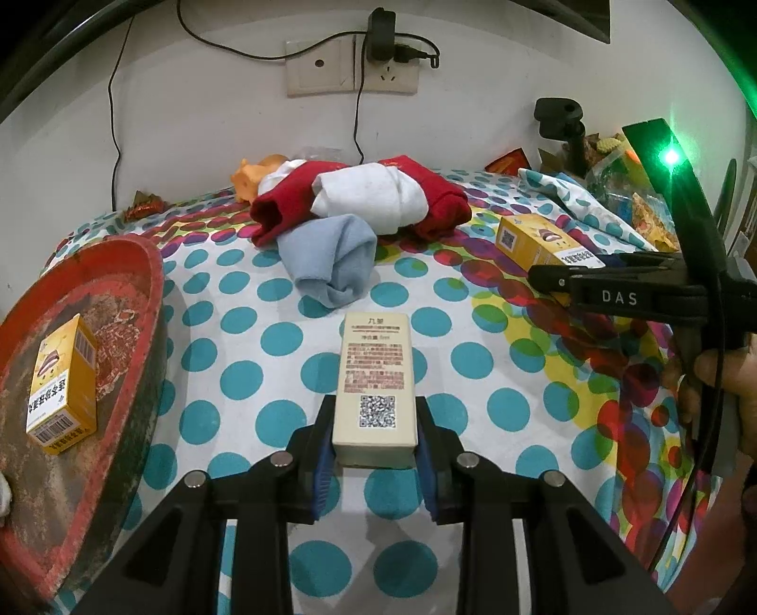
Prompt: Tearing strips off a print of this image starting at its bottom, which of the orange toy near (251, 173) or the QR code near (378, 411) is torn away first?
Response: the QR code

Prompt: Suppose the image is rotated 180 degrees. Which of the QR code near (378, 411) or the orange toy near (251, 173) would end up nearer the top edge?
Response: the QR code

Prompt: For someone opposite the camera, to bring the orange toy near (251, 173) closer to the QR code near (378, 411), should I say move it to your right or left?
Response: left

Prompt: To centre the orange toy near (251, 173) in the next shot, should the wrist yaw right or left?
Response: left

